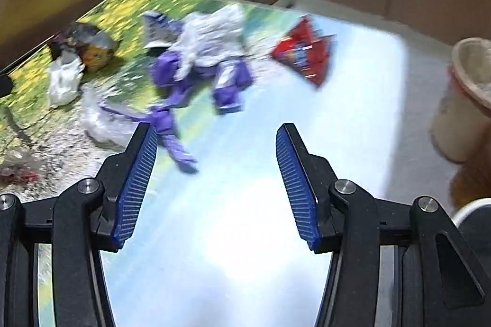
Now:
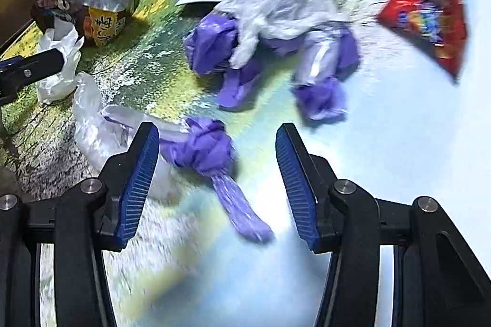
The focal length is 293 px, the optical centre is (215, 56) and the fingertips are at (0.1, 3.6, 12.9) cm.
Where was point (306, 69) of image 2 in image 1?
[217, 82]
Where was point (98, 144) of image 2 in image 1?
[98, 122]
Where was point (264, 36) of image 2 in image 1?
[195, 64]
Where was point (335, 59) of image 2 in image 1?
[235, 76]
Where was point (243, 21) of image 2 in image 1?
[183, 55]
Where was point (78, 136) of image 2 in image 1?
[81, 122]
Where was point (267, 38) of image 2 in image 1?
[196, 66]
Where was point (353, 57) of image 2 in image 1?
[247, 76]
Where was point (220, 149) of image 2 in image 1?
[167, 119]
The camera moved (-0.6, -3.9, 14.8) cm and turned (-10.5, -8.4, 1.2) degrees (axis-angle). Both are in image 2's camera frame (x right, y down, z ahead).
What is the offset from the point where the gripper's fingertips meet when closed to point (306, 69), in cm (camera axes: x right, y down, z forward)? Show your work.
In image 1: (217, 82)
Lens distortion: small
With the camera's turn undone = (217, 82) rotated by (10.5, 8.4, -1.2) degrees = (260, 28)
Parallax in x = 260 - 306 = -46 px
Pixels from centre = 260 - 215 = 45 px
Depth = (focal length · move right - pixels from centre · move ahead) / parallax = (293 · (-0.6) - 45 · 14.8) / (-46) = (-175.8 - 666) / (-46) = -841.8 / (-46) = 18.3 cm
Right of the camera ≈ 5.9 cm
Down from the camera ≈ 0.9 cm
Offset = (right, down, depth) - fingertips = (5.9, 0.9, 18.3) - (0.1, 3.6, 12.9) = (5.8, -2.7, 5.4) cm
Would closing now pinch that exact spot? no
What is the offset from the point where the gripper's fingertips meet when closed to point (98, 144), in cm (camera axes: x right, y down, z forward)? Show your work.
In image 1: (98, 122)
Lens distortion: large, but it has little effect on this depth
With the camera's turn undone = (98, 122) rotated by (10.5, 8.4, -1.2) degrees = (148, 67)
Parallax in y = 67 - 144 = -77 px
Pixels from centre = 67 - 56 = 11 px
Depth = (focal length · move down - pixels from centre · move ahead) / parallax = (293 · (-3.9) - 11 · 14.8) / (-77) = (-1142.7 - 162.8) / (-77) = -1305.5 / (-77) = 17.0 cm
Right of the camera ≈ -7.4 cm
Down from the camera ≈ 5.6 cm
Offset = (right, down, depth) - fingertips = (-7.4, 5.6, 17.0) - (0.1, 3.6, 12.9) = (-7.5, 2.0, 4.1) cm
Would closing now pinch that exact spot? no
